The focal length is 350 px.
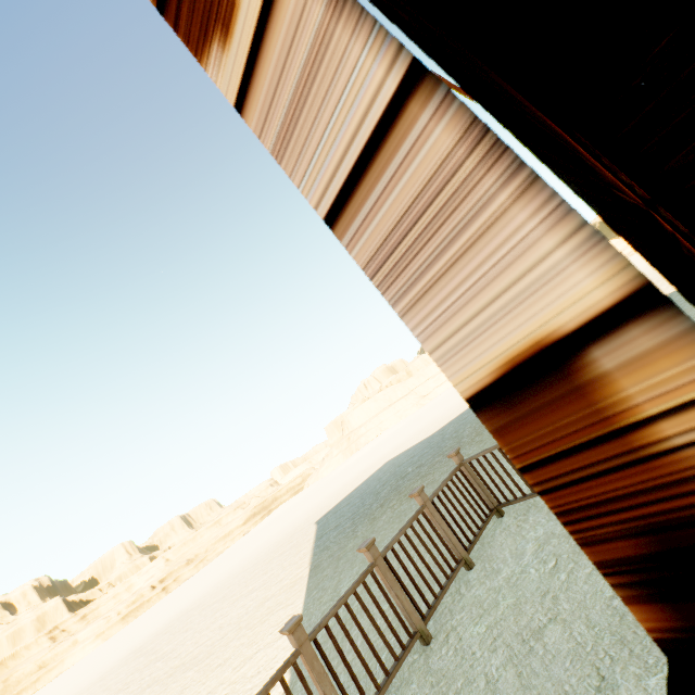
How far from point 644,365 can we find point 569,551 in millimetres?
3884

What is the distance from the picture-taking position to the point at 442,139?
339 mm

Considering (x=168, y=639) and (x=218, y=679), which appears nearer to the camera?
(x=218, y=679)

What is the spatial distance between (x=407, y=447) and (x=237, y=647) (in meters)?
15.9

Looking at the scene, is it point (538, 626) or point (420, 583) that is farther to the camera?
point (420, 583)

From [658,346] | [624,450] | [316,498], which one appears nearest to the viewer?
[658,346]

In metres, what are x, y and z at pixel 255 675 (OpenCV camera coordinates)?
(-1.39, 4.97, 5.26)

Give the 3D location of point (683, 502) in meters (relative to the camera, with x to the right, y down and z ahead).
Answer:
(0.28, 0.13, 0.29)

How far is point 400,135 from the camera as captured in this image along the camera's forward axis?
37 centimetres

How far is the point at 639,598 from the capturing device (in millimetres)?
329

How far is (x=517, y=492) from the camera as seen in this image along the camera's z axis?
5086mm

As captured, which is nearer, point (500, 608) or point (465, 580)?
point (500, 608)

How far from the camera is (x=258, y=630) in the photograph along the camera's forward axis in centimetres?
728

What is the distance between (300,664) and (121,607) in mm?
92096

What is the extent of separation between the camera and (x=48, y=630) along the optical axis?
68.8 meters

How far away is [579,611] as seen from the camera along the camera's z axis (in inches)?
99.2

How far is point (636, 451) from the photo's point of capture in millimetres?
300

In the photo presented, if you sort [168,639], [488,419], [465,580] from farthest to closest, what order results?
1. [168,639]
2. [465,580]
3. [488,419]

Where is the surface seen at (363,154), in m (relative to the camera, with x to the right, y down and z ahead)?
(0.02, -0.22, 0.40)

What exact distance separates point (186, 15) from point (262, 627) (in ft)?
31.1

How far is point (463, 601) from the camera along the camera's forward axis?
355cm

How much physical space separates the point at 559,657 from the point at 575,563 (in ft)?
3.01

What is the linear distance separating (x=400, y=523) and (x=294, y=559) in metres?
6.43
